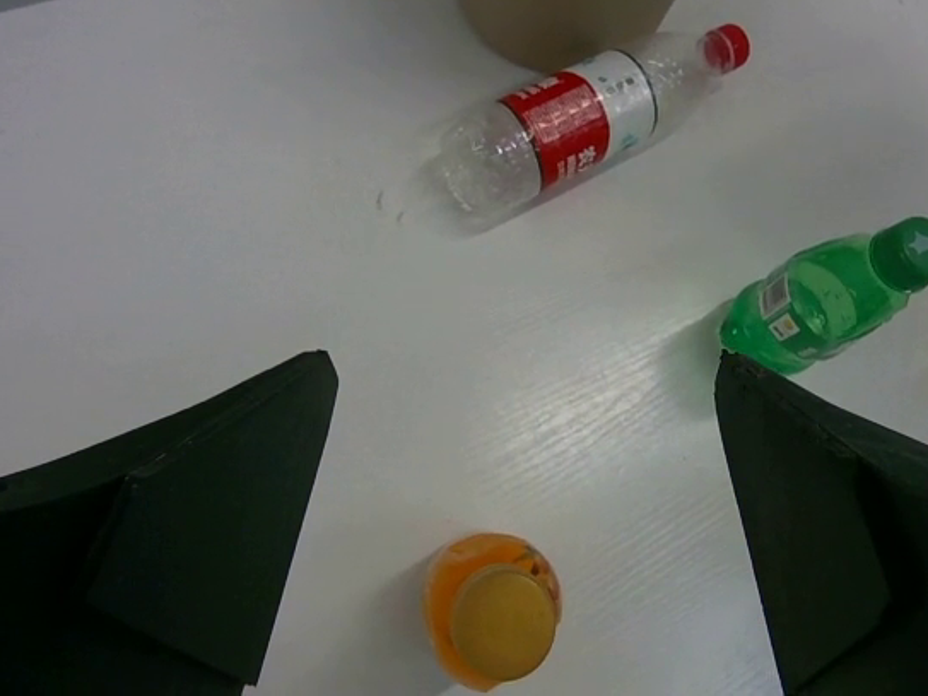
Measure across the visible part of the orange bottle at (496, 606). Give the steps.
Real span ≈ 5.7 cm
Edge pixels: (429, 632), (557, 583)
Span in the image = sqrt((557 - 429)^2 + (632 - 583)^2) = 137 px
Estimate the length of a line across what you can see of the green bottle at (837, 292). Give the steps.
Real span ≈ 5.1 cm
Edge pixels: (809, 248), (864, 334)
Span in the image = sqrt((864 - 809)^2 + (334 - 248)^2) = 102 px
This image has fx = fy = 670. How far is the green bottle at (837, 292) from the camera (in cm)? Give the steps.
Distance from the camera = focal length * real span / span in the image = 670 * 5.1 / 102 = 33.5 cm
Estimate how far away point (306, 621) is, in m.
0.34
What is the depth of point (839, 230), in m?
0.47
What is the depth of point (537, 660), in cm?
24.5
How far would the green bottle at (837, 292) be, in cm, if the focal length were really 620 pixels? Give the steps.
Distance from the camera = focal length * real span / span in the image = 620 * 5.1 / 102 = 31.0 cm
